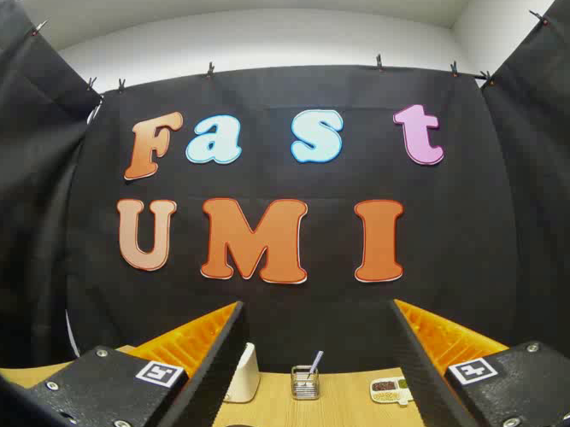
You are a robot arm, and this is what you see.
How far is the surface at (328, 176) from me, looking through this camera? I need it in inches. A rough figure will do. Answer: Approximately 35 in.
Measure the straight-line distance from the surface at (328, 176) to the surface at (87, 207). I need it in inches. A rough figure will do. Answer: Straight line: 43 in.
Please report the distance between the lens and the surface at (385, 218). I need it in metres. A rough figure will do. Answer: Approximately 0.83 m.
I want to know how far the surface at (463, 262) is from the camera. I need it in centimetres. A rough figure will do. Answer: Somewhere near 76 cm.
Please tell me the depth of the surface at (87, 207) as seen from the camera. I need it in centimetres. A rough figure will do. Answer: Estimated at 107 cm.
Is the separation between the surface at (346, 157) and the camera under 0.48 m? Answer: Nope.
